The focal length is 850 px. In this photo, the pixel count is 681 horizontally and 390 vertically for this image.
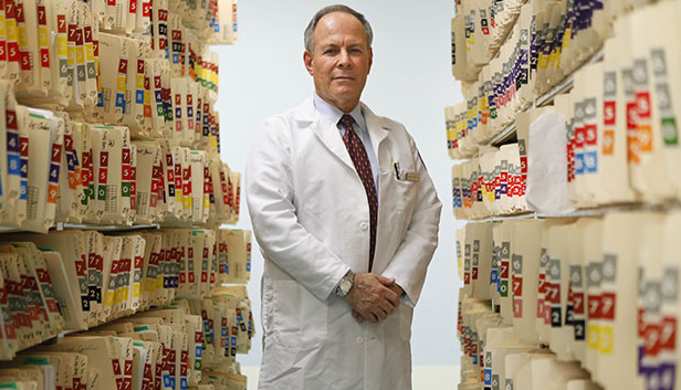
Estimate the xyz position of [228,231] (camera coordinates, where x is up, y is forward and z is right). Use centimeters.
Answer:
(-22, 509, -67)

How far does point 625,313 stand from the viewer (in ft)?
4.53

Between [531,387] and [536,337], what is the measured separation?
13 cm

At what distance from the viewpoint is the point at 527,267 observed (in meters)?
2.18

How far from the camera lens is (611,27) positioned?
1741mm

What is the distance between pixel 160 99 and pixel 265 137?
0.71 meters

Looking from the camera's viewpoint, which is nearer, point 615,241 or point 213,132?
point 615,241

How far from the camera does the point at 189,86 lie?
4.06 meters

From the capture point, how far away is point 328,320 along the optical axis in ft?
9.43

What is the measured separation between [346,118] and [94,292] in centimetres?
107

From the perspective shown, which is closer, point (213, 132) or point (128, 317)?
point (128, 317)

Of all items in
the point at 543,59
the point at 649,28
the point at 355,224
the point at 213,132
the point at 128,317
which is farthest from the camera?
the point at 213,132

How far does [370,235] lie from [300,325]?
1.30ft

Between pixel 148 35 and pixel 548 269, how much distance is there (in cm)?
228

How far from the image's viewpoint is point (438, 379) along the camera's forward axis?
22.1 ft

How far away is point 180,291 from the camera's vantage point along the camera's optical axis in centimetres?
415

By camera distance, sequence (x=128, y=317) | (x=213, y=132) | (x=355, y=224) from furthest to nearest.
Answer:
1. (x=213, y=132)
2. (x=128, y=317)
3. (x=355, y=224)

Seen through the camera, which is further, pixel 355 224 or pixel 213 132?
pixel 213 132

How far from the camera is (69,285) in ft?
8.27

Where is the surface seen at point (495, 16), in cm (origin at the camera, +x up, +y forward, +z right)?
(76, 361, 66)

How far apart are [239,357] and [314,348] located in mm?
4259

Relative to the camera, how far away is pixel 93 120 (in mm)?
3055

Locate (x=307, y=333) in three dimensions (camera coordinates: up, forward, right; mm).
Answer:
(-469, 2883, -111)
